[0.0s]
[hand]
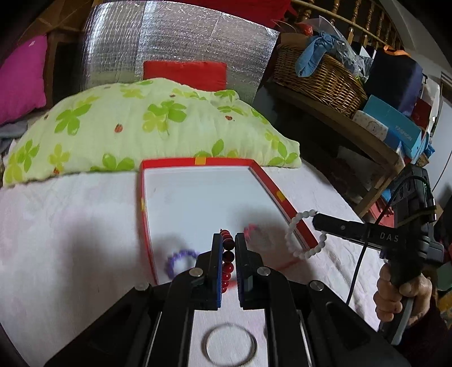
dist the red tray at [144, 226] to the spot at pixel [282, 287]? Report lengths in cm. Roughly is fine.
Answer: 20
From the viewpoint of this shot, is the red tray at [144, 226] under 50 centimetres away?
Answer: yes
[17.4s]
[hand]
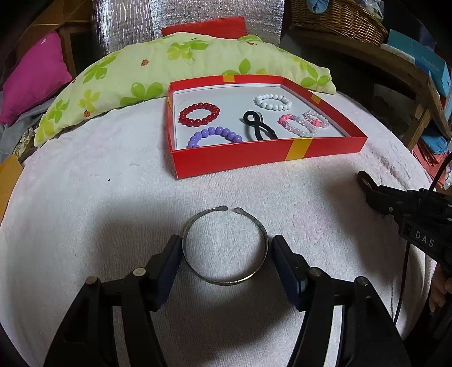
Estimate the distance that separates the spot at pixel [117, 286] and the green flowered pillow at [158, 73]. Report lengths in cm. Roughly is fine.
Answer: 38
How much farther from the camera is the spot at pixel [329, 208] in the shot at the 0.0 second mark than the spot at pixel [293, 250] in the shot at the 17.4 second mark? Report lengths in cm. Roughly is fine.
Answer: 31
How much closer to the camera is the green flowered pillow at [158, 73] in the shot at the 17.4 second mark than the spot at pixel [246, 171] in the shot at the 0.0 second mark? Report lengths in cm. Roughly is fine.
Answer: 15
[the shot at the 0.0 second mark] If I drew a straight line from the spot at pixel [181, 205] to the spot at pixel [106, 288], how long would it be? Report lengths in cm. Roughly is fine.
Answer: 18
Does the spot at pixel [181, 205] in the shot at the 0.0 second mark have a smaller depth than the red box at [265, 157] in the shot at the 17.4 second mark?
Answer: no
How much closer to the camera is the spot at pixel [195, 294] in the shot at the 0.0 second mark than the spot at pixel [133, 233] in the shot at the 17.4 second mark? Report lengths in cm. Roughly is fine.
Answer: 6
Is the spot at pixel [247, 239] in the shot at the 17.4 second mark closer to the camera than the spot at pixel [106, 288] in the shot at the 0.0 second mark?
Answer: yes
